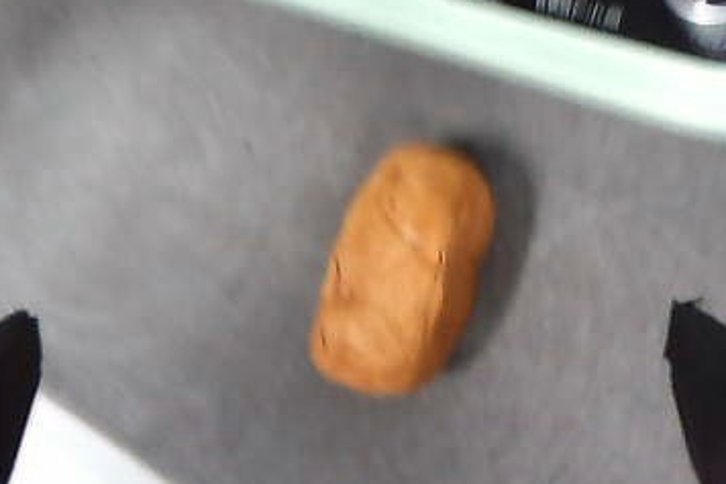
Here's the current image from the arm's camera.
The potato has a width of 6 centimetres.
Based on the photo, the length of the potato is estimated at 9 centimetres.
